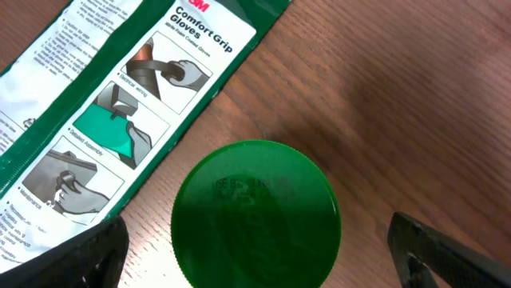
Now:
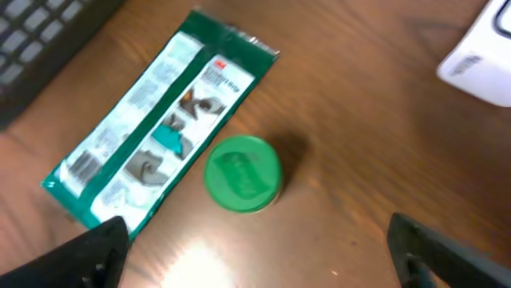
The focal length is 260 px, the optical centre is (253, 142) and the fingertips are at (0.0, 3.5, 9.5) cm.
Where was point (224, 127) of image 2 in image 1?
[207, 111]
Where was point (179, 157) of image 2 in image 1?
[127, 162]
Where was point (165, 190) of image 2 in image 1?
[104, 220]
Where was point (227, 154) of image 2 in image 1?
[226, 180]
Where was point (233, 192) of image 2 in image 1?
[238, 268]
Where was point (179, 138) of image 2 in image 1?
[126, 128]
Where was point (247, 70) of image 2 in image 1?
[246, 15]
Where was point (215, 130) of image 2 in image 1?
[191, 115]
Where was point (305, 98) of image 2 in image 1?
[338, 67]
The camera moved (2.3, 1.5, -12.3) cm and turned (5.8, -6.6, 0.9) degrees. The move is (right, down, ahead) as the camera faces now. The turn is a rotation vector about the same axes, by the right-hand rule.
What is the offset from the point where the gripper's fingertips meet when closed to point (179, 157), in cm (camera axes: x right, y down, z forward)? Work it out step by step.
Match in image 1: (127, 162)
Lens distortion: small
With the camera's turn undone = (127, 162) rotated by (-5.8, 6.6, -0.9) degrees = (161, 189)
Disparity in y = 189 - 157 = 32 px
Pixels from centre = 189 - 142 = 47 px
Depth = (focal length × move down - pixels from centre × move ahead) / disparity = (260 × 1.5 - 47 × (-12.3)) / 32 = (390 - (-578.1)) / 32 = 968.1 / 32 = 30.3 cm
Right of the camera = (x - centre x) × depth / focal length = (179 - 253) × 30.3 / 260 = -8.6 cm
Down from the camera = (y - centre y) × depth / focal length = (157 - 142) × 30.3 / 260 = 1.7 cm
From the fingertips = (right, down, depth) - fingertips = (-8.6, 1.7, 30.3) - (0.0, 3.5, 9.5) = (-8.6, -1.8, 20.8) cm
Between the fingers? no
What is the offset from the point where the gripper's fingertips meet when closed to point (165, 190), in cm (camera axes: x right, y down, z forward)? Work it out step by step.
Match in image 1: (104, 220)
Lens distortion: small
With the camera's turn undone = (104, 220) rotated by (-5.8, 6.6, -0.9) degrees = (138, 246)
Disparity in y = 246 - 190 = 56 px
Pixels from centre = 246 - 142 = 104 px
Depth = (focal length × move down - pixels from centre × move ahead) / disparity = (260 × 1.5 - 104 × (-12.3)) / 56 = (390 - (-1279.2)) / 56 = 1669.2 / 56 = 29.8 cm
Right of the camera = (x - centre x) × depth / focal length = (165 - 253) × 29.8 / 260 = -10.1 cm
Down from the camera = (y - centre y) × depth / focal length = (190 - 142) × 29.8 / 260 = 5.5 cm
From the fingertips = (right, down, depth) - fingertips = (-10.1, 5.5, 29.8) - (0.0, 3.5, 9.5) = (-10.1, 2.0, 20.3) cm
Between the fingers? no
